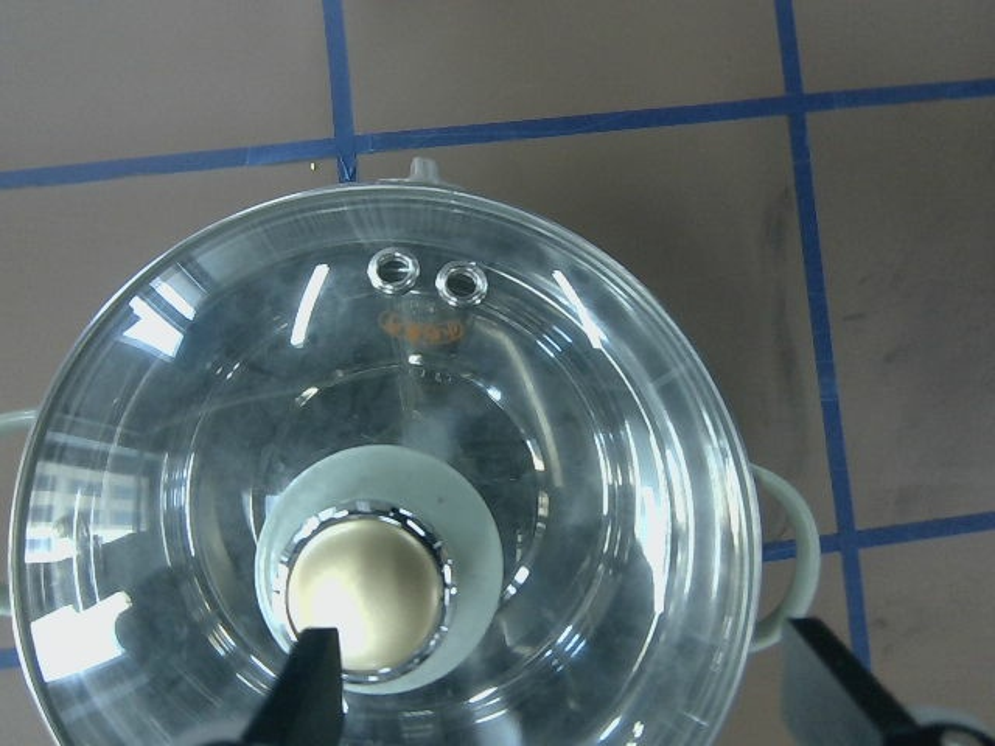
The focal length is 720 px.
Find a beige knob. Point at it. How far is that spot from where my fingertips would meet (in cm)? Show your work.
Where the fingertips would meet: pixel (555, 638), depth ≈ 16.0 cm
Beige knob: pixel (364, 591), depth ≈ 17.6 cm
Ahead = object depth − fingertip depth = 17.6 − 16.0 = 1.6 cm
Right of the fingertips ≈ -4.6 cm
Down from the fingertips ≈ -0.5 cm
Distance = √(ahead² + right² + down²) = √(1.6² + (-4.6)² + (-0.5)²) = 4.9 cm
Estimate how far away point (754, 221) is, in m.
0.387
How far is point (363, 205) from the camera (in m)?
0.244
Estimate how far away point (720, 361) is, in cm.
38.4
